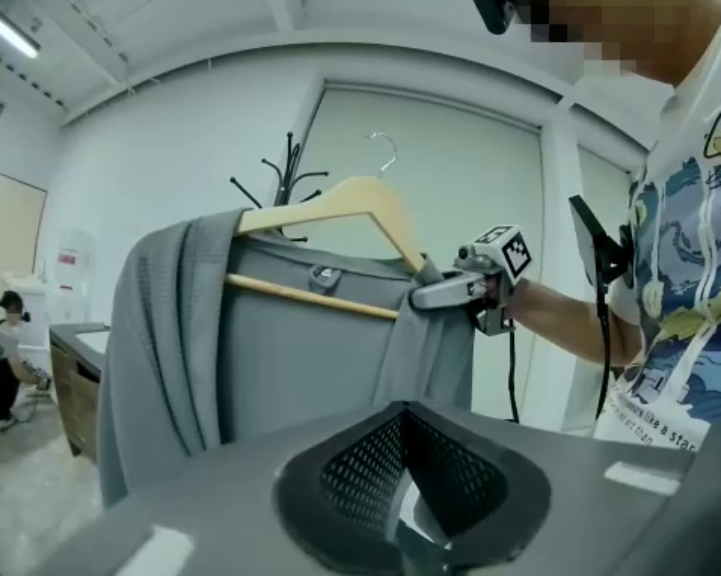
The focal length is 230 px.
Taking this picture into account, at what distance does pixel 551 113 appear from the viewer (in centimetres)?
112.7

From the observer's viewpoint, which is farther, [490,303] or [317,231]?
[317,231]

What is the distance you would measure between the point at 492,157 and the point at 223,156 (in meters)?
1.753

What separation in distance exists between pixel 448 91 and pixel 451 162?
65.4cm

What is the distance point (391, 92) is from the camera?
142.1 centimetres

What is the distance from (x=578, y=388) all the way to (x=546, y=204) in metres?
1.309

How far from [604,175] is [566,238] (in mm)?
1139

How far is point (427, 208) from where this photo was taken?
1.274 meters

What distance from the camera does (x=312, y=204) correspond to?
0.229 m

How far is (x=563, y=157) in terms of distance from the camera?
3.505ft

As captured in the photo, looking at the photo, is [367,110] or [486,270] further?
[367,110]

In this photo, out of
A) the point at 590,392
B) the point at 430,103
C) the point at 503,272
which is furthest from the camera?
the point at 430,103

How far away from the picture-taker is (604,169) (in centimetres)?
118.5

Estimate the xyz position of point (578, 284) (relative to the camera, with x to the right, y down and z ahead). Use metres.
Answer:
(1.260, -0.033, 0.960)

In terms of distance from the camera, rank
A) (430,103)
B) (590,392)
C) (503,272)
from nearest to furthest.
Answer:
(503,272) < (590,392) < (430,103)

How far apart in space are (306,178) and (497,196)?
3.982ft

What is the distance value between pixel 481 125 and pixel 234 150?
1.688 metres

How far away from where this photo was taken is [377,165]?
4.414ft

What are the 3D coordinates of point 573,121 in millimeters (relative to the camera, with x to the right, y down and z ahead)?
(1615, -1394, 1084)

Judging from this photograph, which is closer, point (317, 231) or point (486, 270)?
point (486, 270)

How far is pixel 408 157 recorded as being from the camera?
4.371 ft

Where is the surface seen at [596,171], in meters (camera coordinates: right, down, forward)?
(1.965, -1.068, 1.193)

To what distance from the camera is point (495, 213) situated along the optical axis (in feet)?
4.013
